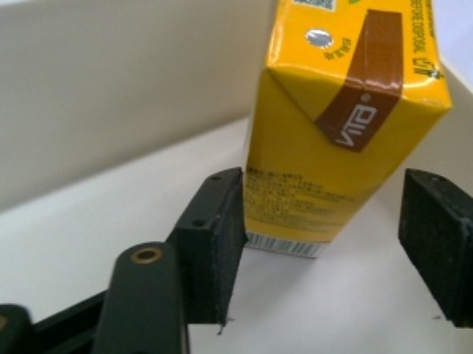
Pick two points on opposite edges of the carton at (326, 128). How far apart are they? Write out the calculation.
Real size ≈ 4.2 cm
Opposite edges: (251, 128), (429, 128)
Apparent size = 429 − 251 = 178 px
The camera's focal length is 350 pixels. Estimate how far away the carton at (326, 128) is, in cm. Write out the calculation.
Distance from the camera = focal length × real size ÷ apparent size = 350 × 4.2 ÷ 178 = 8.3 cm
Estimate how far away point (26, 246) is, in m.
0.149
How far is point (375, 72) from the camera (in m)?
0.072
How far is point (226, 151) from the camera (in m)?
0.187
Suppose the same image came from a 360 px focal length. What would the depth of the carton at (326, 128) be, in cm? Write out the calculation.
Distance from the camera = focal length × real size ÷ apparent size = 360 × 4.2 ÷ 178 = 8.5 cm
